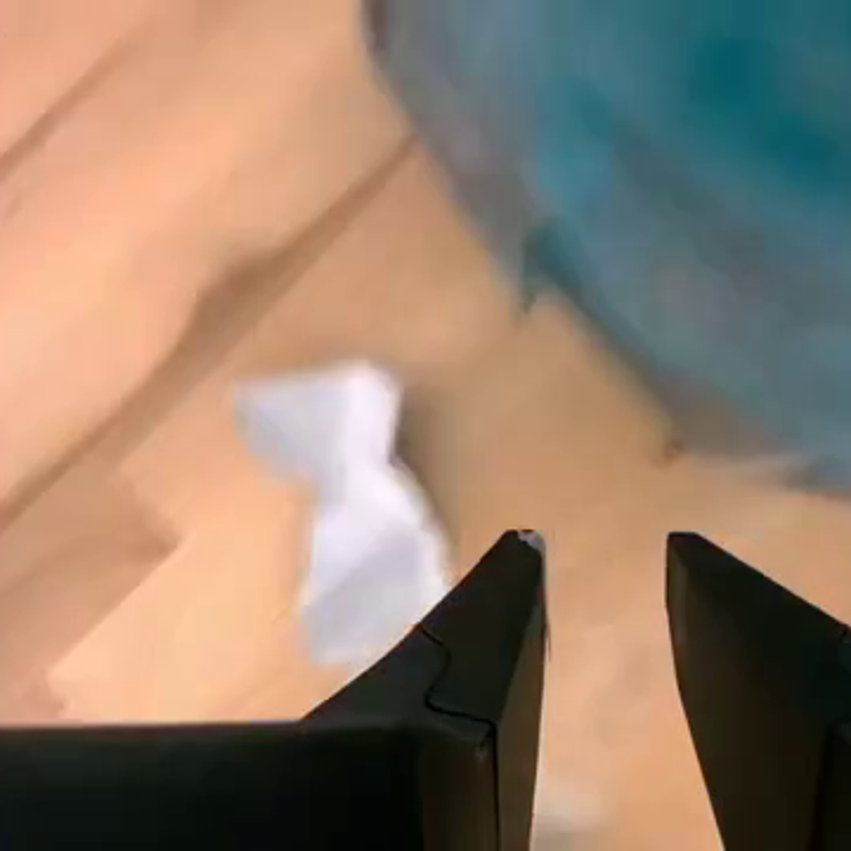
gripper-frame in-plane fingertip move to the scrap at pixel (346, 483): left 3 inches, down 2 inches
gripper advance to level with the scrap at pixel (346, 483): 6 inches
